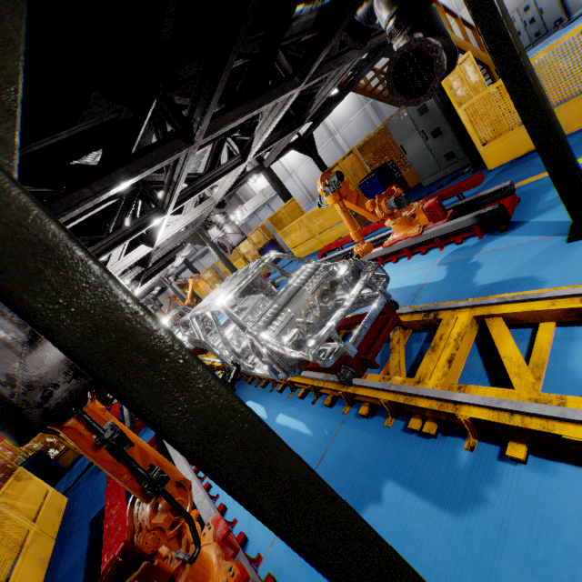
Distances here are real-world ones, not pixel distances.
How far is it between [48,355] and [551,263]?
14.6ft

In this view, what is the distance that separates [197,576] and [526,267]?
438 centimetres

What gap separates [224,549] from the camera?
249 cm

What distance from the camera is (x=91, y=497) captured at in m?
6.85

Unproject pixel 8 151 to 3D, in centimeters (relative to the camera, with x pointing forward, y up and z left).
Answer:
(71, 34, 69)

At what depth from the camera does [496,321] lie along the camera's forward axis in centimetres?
284

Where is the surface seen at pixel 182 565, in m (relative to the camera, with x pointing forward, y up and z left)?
(2.15, -2.03, 0.80)

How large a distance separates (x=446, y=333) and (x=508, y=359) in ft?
2.25

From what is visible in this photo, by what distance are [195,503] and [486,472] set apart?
3045 mm

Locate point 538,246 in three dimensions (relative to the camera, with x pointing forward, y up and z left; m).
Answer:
(3.52, 0.53, -3.00)

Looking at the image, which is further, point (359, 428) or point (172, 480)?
point (359, 428)

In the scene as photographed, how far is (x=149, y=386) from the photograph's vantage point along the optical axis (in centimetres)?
71

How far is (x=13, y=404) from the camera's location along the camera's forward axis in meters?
1.37

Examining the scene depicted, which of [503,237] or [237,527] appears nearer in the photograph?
[237,527]

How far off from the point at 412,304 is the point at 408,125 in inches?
243

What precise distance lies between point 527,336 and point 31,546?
9075mm

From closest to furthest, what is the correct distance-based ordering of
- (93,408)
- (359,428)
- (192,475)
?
(93,408) → (359,428) → (192,475)

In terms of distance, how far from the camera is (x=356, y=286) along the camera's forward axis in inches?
143

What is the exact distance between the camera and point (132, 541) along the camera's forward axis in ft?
7.30

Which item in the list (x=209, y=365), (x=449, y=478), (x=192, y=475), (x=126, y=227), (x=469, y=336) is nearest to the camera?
(x=449, y=478)

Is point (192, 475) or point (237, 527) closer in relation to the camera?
point (237, 527)

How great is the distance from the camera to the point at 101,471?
7914 millimetres

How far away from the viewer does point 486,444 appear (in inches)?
87.0
